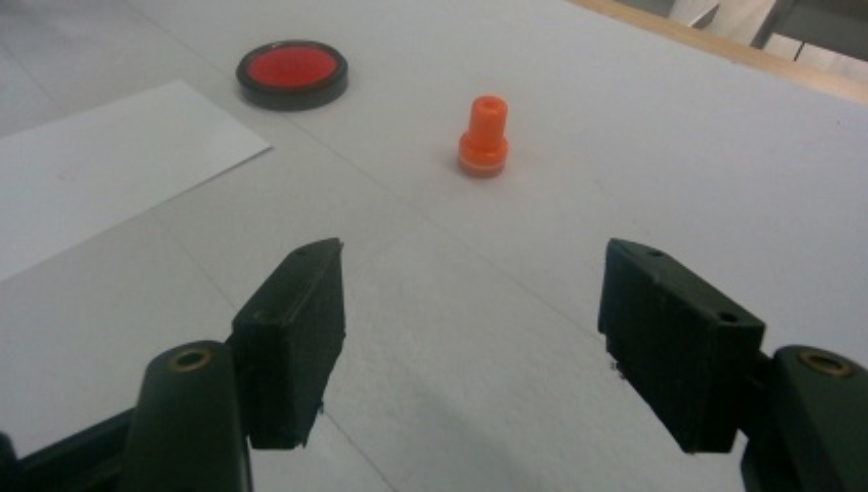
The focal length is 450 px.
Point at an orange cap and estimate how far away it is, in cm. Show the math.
Pixel: (484, 148)
Endpoints: (483, 97), (483, 175)
Size in the image = 175 - 97 = 78 px
Physical size ~ 3.9 cm
Distance from the camera = focal length * physical size / size in the image = 450 * 3.9 / 78 = 22.5 cm
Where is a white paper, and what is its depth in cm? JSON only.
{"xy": [101, 165], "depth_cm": 23.0}
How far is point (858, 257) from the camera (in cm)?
21.3
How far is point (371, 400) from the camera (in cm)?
15.6
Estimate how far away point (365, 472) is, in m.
0.141
